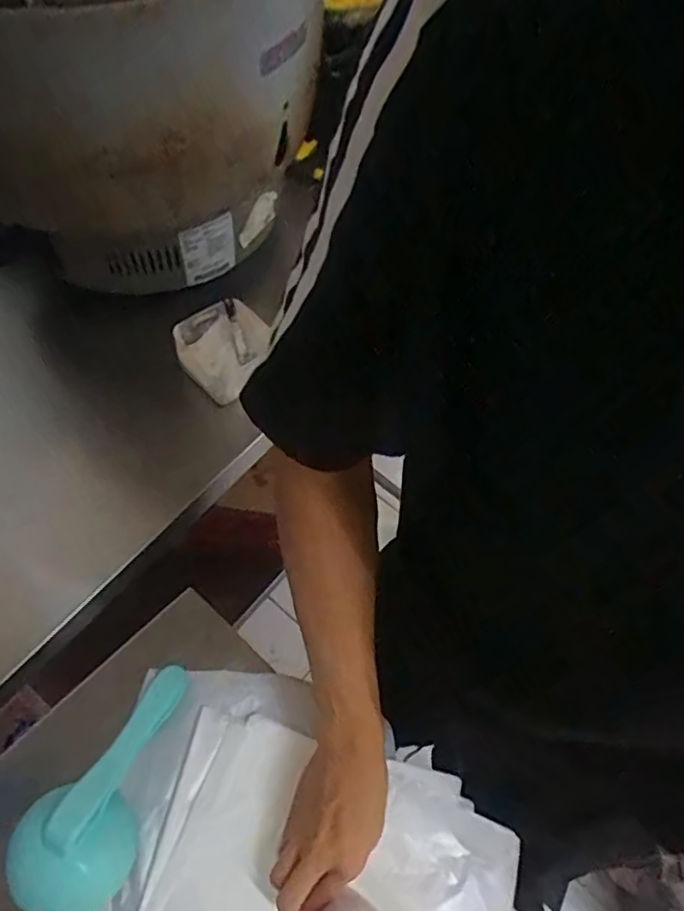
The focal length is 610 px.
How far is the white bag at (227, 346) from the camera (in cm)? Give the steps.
Edge pixels: (174, 326), (240, 392)
Actual span ≈ 11.1 cm
Apparent span = sqrt((240 - 174)^2 + (392 - 326)^2) = 93 px
Distance from the camera = focal length * actual span / apparent span = 610 * 11.1 / 93 = 72.8 cm
